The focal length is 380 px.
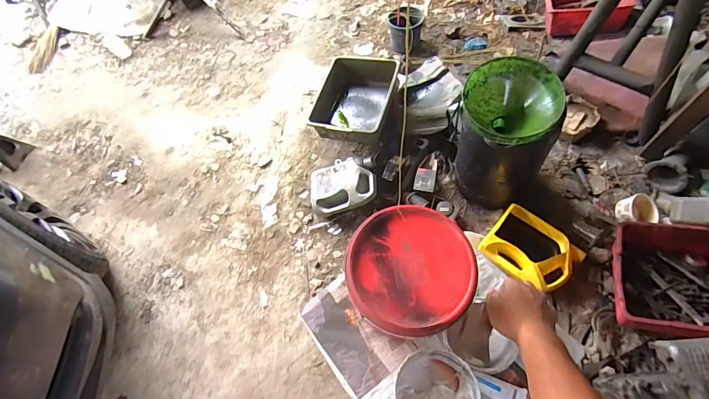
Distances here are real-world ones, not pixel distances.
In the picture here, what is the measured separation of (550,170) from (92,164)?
6.992 ft

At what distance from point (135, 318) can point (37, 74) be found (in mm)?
1647

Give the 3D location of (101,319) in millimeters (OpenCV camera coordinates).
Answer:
(-779, 370, 1163)

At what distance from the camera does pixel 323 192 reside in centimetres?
151.9

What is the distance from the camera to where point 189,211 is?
5.579 feet

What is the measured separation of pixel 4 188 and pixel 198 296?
0.78 m

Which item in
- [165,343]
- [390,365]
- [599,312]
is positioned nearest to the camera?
[390,365]

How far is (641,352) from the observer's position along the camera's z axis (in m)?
1.22

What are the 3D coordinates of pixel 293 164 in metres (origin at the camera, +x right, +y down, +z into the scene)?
(-0.281, -0.161, 1.740)

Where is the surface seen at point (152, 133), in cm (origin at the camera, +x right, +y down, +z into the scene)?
(-101.7, -33.4, 190.2)

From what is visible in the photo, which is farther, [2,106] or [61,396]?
[2,106]

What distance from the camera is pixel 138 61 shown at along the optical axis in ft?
7.07

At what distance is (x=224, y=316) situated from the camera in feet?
4.89

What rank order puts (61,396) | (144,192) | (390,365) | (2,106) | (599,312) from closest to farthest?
(390,365) → (61,396) → (599,312) → (144,192) → (2,106)

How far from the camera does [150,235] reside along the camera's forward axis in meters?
1.66

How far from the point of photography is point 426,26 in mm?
2029

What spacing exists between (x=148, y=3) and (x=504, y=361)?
2712 mm

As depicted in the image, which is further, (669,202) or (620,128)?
(620,128)

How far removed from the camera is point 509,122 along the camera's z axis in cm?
109.6

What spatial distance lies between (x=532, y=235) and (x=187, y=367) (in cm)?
138.4

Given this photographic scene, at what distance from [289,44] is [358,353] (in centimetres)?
186.3

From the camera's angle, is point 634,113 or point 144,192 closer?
point 634,113

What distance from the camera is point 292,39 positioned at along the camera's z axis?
211.5 centimetres
